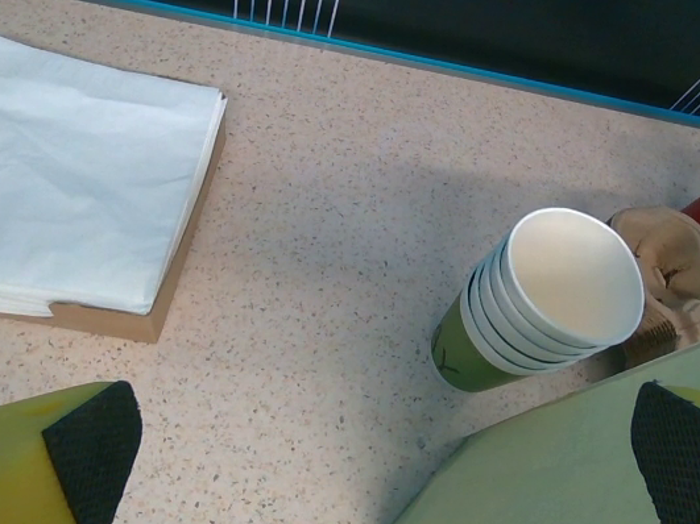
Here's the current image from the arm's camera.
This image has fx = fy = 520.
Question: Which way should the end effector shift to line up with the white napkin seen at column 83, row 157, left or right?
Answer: left

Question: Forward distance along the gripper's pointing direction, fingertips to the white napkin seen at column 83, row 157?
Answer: approximately 11.1 in

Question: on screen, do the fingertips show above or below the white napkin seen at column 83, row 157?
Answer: below

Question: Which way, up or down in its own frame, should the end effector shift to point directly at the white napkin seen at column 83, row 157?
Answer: down

